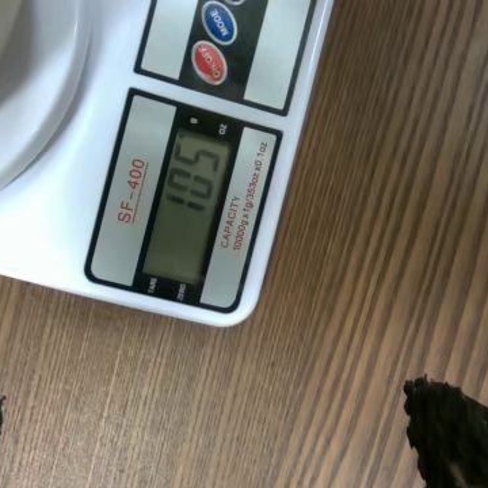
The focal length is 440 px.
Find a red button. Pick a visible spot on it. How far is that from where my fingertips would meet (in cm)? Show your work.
Where the fingertips would meet: pixel (211, 401), depth ≈ 9.5 cm
Red button: pixel (213, 60), depth ≈ 15.2 cm
Ahead = object depth - fingertip depth = 15.2 - 9.5 = 5.7 cm
Right of the fingertips ≈ 0.0 cm
Down from the fingertips ≈ -9.8 cm
Straight-line distance = √(ahead² + right² + down²) = √(5.7² + 0.0² + (-9.8)²) = 11.3 cm
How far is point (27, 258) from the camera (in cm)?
15.0
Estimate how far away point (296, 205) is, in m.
0.172
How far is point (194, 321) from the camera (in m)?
0.159
